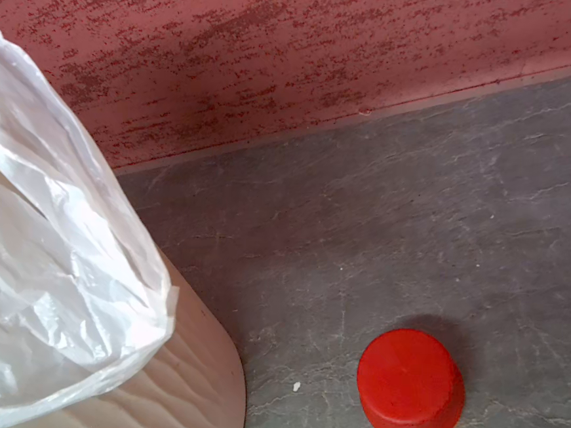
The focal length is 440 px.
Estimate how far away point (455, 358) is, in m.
0.317
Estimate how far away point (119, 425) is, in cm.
22.4
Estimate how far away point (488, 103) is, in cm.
42.4
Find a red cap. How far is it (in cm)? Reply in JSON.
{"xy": [410, 383], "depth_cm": 29.1}
